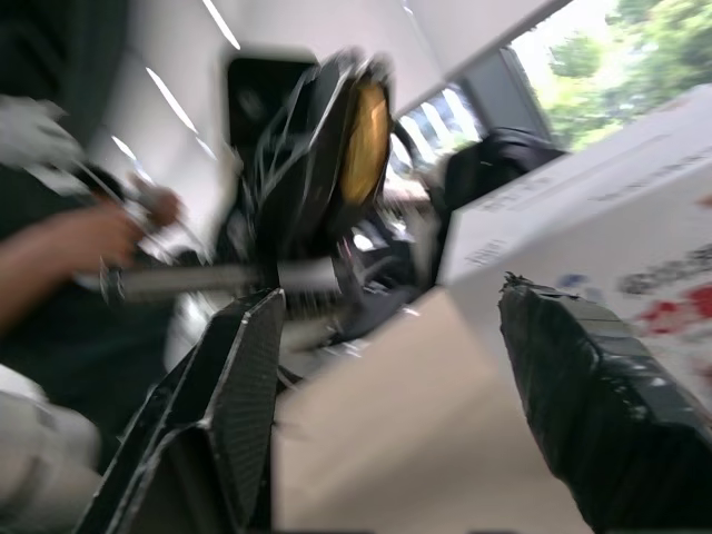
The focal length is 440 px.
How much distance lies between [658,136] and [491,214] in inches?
3.60

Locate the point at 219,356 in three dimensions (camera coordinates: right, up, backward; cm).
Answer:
(-2.0, -1.4, -6.7)

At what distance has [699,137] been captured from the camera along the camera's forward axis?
0.619 ft

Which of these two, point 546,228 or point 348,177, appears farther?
point 546,228

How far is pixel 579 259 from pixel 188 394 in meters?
0.19

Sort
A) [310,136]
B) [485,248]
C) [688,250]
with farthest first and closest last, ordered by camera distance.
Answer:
[485,248] → [688,250] → [310,136]

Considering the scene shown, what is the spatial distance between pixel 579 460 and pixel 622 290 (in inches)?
5.98

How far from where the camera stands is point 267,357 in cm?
8.5

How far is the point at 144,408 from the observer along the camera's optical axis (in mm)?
62

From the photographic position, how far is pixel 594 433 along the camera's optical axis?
0.07 m

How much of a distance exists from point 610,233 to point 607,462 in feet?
0.49

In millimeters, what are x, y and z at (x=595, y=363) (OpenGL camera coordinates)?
(37, -15, -65)

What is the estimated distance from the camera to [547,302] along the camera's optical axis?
0.08m

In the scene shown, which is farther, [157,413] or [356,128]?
[356,128]

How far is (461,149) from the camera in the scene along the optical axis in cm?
86.2

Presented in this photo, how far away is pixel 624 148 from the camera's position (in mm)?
235

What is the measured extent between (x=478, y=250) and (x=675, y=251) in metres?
0.09

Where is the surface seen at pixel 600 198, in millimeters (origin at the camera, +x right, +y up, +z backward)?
(115, 30, -197)

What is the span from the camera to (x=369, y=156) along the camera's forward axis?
0.357 ft

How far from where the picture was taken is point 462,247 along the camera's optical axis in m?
0.25

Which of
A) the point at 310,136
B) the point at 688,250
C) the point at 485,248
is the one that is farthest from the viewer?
the point at 485,248

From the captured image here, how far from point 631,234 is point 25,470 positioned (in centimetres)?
36.3

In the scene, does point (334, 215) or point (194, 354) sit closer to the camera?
point (194, 354)
